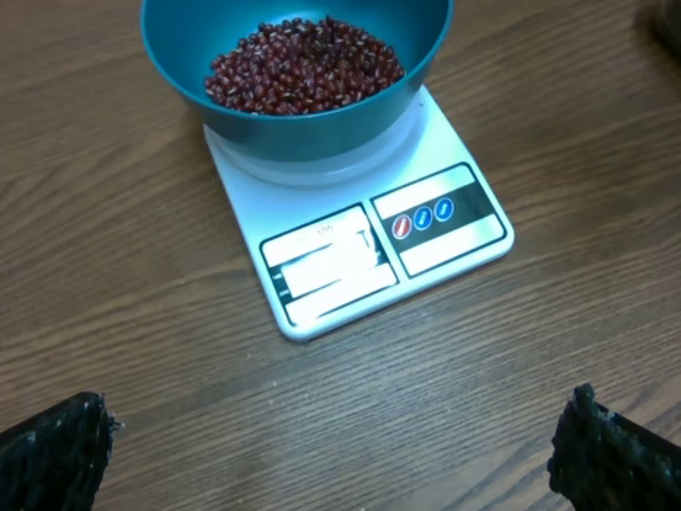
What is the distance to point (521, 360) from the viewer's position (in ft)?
0.89

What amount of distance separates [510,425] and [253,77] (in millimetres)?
257

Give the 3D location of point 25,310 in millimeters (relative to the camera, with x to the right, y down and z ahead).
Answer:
(-198, 35, 295)

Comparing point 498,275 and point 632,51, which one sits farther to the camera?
point 632,51

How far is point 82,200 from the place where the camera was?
0.33 metres

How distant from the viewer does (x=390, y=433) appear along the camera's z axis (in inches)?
10.12

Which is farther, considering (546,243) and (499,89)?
(499,89)

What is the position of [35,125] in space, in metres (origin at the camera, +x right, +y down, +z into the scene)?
(-0.232, -0.099, 0.358)

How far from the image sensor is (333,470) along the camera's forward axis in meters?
0.25

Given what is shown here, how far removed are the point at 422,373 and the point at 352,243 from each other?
8.5 cm

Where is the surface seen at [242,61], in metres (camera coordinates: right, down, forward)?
(-0.064, -0.126, 0.308)

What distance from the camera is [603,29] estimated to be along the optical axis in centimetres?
37.4

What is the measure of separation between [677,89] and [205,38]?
33.9 cm

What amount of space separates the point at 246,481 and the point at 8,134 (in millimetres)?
310

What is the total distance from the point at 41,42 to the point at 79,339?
0.27 meters

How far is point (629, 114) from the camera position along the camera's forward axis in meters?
0.34

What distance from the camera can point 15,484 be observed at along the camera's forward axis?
6.9cm

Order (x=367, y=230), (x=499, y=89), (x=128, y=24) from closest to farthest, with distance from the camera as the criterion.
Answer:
1. (x=367, y=230)
2. (x=499, y=89)
3. (x=128, y=24)

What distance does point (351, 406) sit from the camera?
0.26 meters

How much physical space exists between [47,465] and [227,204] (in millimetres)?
256

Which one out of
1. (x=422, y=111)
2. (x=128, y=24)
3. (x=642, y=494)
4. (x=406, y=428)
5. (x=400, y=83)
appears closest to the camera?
(x=642, y=494)

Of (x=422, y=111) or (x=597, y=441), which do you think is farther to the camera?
(x=422, y=111)

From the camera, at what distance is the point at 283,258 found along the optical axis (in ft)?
0.92
